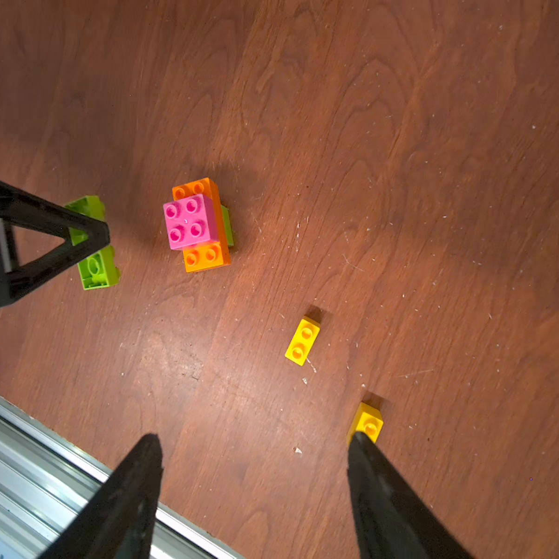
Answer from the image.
Discarding the one that sits lower in the picture, which of the yellow brick at (307, 332) or the pink block at (189, 214) is kept?

the pink block

If the yellow brick at (307, 332) and the pink block at (189, 214) were packed into a tray keeping their left-to-right order from the photo, which end would the pink block at (189, 214) go in, left or right?

left

Counting pixel columns from the left edge, does the pink block at (189, 214) sit in a higher-numbered column than the yellow brick at (307, 332)?

no

In pixel coordinates where y counts downward from the top row, which of the pink block at (189, 214) or the yellow brick at (307, 332) has the larger y value?

the yellow brick

